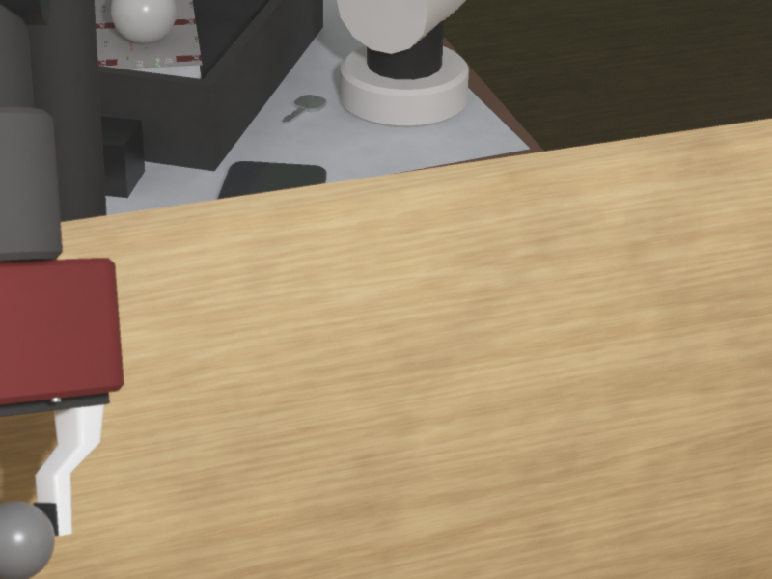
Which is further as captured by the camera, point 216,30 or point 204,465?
point 216,30

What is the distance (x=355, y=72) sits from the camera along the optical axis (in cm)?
149.9

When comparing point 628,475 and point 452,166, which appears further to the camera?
point 628,475

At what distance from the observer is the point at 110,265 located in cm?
82.6

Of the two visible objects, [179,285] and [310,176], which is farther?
[310,176]

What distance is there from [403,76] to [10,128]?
0.742 meters

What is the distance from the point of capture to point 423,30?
4.713 ft

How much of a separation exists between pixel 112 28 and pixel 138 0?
2.90 inches

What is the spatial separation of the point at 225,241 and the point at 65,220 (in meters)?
0.184

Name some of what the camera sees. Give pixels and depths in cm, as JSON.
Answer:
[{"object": "ball", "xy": [144, 18], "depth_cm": 152.3}]

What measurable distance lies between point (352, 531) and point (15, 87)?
0.389 metres

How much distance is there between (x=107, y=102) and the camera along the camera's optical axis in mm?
1413

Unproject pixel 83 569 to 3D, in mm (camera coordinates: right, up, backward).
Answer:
(-172, -160, -1012)

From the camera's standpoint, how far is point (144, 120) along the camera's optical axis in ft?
4.635

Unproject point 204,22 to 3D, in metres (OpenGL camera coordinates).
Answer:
(-0.170, 0.250, -1.664)

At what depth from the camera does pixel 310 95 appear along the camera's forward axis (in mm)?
1534

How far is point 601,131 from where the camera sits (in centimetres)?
319.4

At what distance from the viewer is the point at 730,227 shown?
103.6 centimetres
